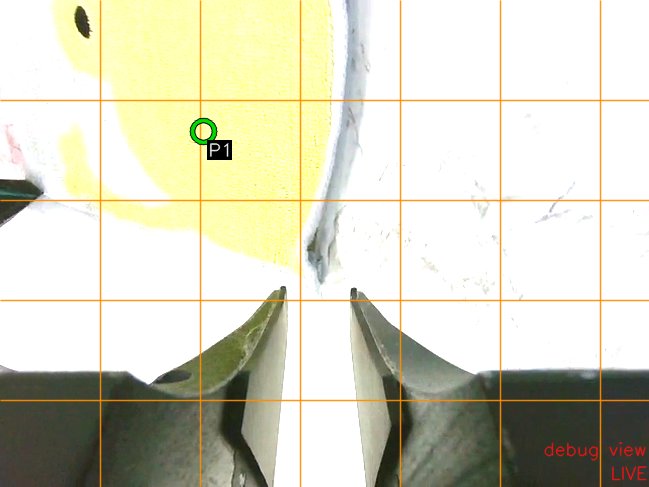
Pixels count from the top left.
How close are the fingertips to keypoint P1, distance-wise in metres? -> 0.10 m
